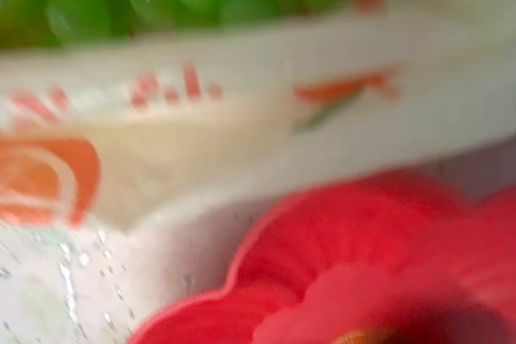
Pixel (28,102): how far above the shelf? It's 2.7 inches up.
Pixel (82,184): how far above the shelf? Its height is 2.6 inches.
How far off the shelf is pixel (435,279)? Its height is 0.0 inches.
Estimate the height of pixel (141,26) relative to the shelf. Its height is 1.4 inches.
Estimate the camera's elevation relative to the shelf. It's 7.0 inches up.
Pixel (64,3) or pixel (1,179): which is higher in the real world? It's pixel (1,179).
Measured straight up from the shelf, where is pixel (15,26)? It's 1.2 inches up.
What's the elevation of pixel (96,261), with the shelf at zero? It's 0.0 inches up.
